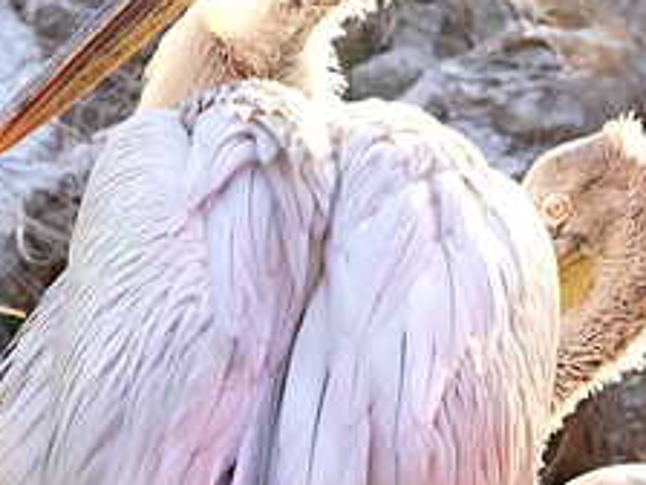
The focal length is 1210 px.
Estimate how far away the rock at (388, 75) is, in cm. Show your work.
Edge pixels: (352, 95), (430, 51)
Physical span ≈ 26.8 cm
Apparent span = √((430 - 352)² + (95 - 51)²) = 90 px
Distance = focal length · physical span / apparent span = 1210 · 26.8 / 90 = 360.3 cm
